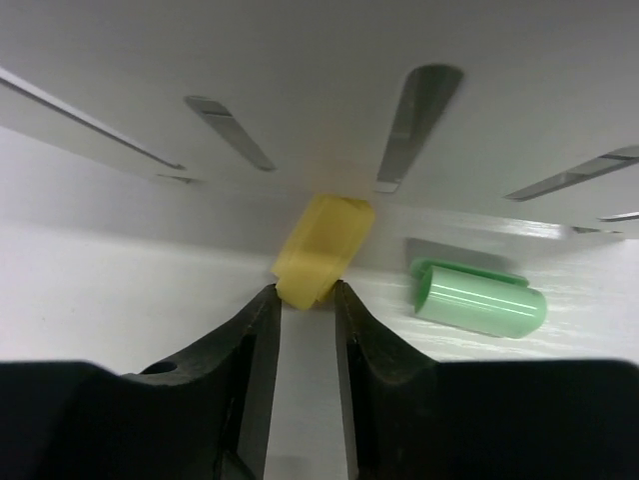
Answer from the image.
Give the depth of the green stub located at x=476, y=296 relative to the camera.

about 130 millimeters

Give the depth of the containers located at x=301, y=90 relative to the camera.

about 49 millimeters

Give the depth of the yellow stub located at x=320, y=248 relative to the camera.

about 138 millimeters

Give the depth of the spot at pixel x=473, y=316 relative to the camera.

about 134 millimeters

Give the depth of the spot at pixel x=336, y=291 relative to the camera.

about 140 millimeters

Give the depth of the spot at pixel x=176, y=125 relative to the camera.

about 71 millimeters

